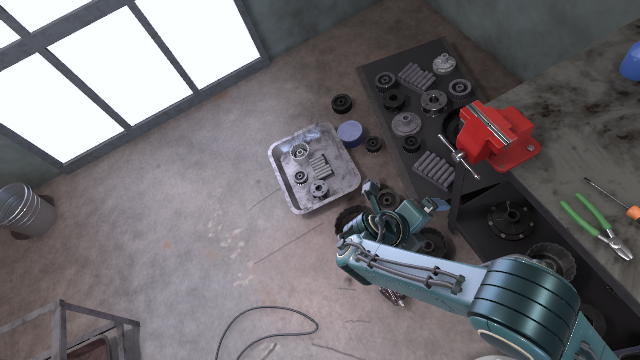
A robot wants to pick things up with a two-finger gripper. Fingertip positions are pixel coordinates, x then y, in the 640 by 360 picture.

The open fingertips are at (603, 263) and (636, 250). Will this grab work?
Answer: No

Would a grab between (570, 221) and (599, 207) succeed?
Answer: Yes

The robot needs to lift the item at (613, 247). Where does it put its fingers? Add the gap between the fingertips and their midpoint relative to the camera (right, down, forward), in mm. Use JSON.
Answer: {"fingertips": [[582, 234], [612, 218]], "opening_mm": 77, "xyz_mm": [622, 104, 855]}

